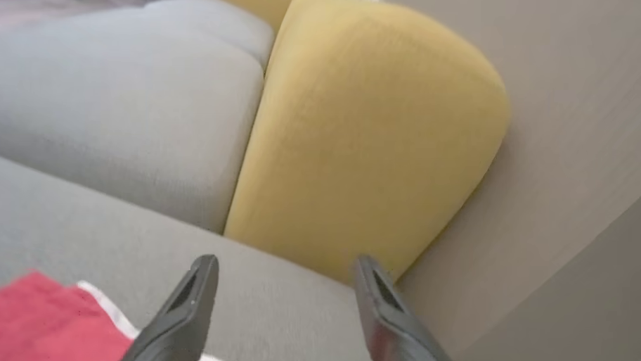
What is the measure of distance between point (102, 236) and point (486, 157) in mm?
481

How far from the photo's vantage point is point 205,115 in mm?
747

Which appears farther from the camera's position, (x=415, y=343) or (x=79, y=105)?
(x=79, y=105)

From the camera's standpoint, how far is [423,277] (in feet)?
1.82

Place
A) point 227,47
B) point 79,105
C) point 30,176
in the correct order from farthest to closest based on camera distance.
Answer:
point 227,47 > point 79,105 > point 30,176

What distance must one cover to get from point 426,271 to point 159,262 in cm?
40.2

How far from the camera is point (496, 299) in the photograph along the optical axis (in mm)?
422

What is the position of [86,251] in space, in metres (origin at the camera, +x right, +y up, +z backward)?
(-0.214, -0.063, -0.290)

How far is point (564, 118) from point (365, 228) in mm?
273

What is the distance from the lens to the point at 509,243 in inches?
17.27

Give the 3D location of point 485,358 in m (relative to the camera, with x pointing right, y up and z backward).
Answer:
(0.219, -0.234, -0.451)

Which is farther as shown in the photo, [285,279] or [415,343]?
[285,279]

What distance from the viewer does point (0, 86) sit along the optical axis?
497 millimetres

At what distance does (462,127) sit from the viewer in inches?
18.84

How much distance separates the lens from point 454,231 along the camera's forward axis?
1.763ft

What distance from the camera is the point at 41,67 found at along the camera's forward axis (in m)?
0.58

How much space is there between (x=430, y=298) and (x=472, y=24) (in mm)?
558

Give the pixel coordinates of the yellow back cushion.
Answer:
[372, 130]
